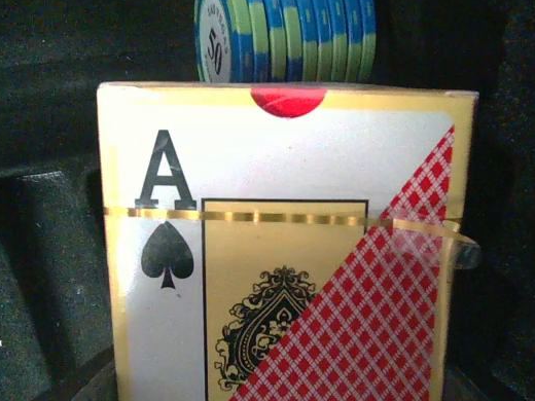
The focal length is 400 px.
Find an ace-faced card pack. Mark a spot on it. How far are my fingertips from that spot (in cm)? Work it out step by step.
Where the fingertips would meet: pixel (278, 362), depth ≈ 9.5 cm
Ace-faced card pack: pixel (286, 246), depth ≈ 7.1 cm
Ahead = object depth − fingertip depth = 7.1 − 9.5 = -2.4 cm
Right of the fingertips ≈ 0.1 cm
Down from the fingertips ≈ -2.9 cm
Total distance = √(ahead² + right² + down²) = √((-2.4)² + 0.1² + (-2.9)²) = 3.8 cm
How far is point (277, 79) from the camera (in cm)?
9.1
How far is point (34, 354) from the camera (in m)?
0.12
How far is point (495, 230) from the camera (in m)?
0.10
